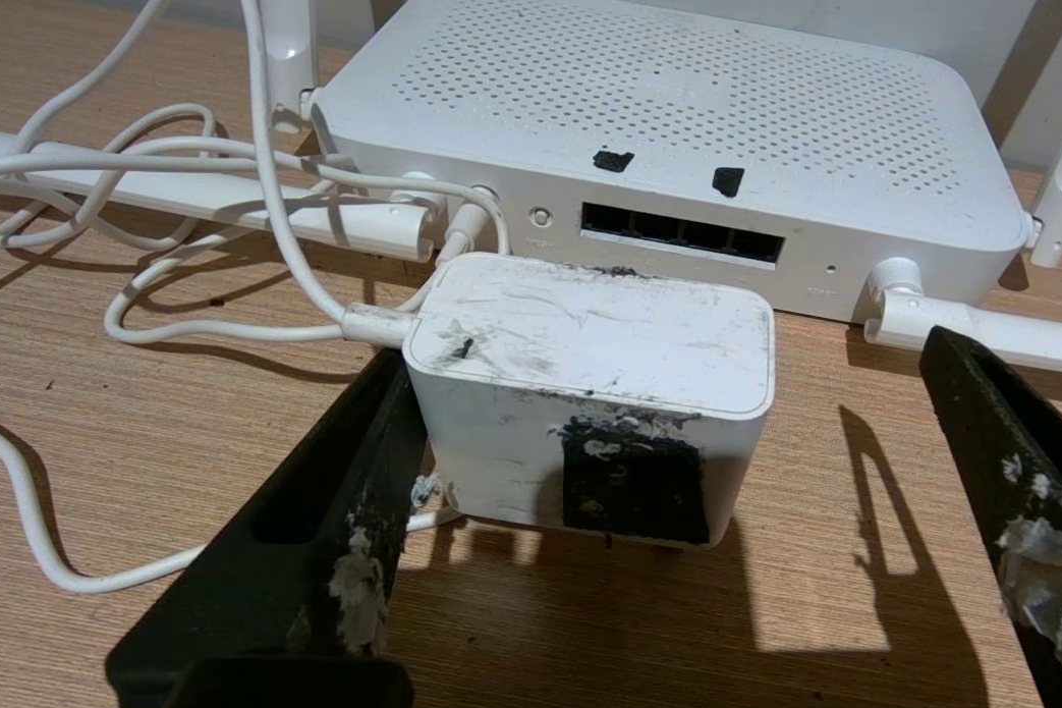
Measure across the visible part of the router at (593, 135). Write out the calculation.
Real size: about 19.9 cm
Endpoints: (324, 86), (1027, 214)
Size in the image = sqrt((1027 - 324)^2 + (214 - 86)^2) = 715 px
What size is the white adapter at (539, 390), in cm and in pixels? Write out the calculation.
Real size: about 5.0 cm
Endpoints: (410, 372), (763, 423)
Size in the image = sqrt((763 - 410)^2 + (423 - 372)^2) = 357 px
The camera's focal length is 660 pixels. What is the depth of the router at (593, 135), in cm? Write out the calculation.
Depth = focal length * real size / size in the image = 660 * 19.9 / 715 = 18.4 cm
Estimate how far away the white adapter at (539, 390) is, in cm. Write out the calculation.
Depth = focal length * real size / size in the image = 660 * 5.0 / 357 = 9.2 cm
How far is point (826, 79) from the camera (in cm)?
21.5
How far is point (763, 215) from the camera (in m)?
0.169
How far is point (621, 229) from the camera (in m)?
0.184
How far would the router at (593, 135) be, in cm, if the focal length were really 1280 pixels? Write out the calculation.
Depth = focal length * real size / size in the image = 1280 * 19.9 / 715 = 35.6 cm
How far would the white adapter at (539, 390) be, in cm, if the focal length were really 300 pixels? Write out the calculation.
Depth = focal length * real size / size in the image = 300 * 5.0 / 357 = 4.2 cm
